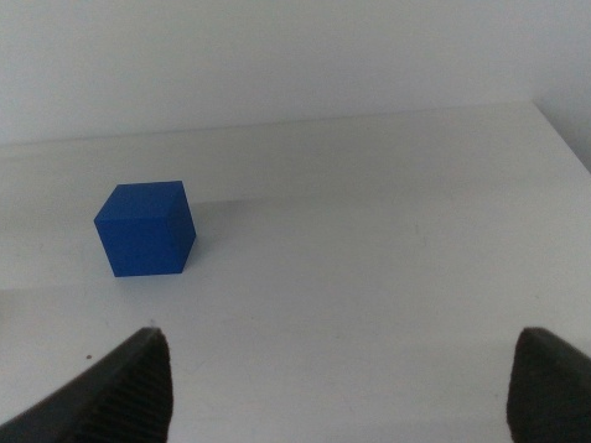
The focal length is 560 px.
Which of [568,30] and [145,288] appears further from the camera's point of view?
[568,30]

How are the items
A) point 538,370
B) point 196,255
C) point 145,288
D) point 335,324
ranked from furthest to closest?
point 196,255 → point 145,288 → point 335,324 → point 538,370

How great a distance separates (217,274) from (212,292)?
0.87 inches

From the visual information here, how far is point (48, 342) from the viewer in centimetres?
37.0

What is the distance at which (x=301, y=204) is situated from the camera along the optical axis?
1.597ft

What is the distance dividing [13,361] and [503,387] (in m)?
0.29

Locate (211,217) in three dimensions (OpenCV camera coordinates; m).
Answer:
(-0.072, -0.004, 0.484)

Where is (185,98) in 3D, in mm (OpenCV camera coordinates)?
(-126, -141, 647)

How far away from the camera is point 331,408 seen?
299 millimetres

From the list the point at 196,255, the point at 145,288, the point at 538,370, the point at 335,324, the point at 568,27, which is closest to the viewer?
the point at 538,370

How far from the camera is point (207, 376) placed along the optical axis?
330 mm

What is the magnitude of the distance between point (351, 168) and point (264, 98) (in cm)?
16.6

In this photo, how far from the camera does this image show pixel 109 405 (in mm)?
88

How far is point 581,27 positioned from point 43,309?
1.866 ft

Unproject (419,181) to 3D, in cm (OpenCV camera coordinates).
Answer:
(11.1, -3.6, 50.0)

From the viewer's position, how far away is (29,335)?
0.38m

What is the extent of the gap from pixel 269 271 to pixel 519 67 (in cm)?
38.4

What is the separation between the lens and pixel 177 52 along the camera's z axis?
61.7 centimetres

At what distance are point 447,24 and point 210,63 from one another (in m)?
0.26

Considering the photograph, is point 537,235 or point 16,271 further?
point 16,271

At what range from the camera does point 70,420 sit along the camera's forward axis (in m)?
0.08

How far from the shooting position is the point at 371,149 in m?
0.57

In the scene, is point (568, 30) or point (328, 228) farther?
point (568, 30)
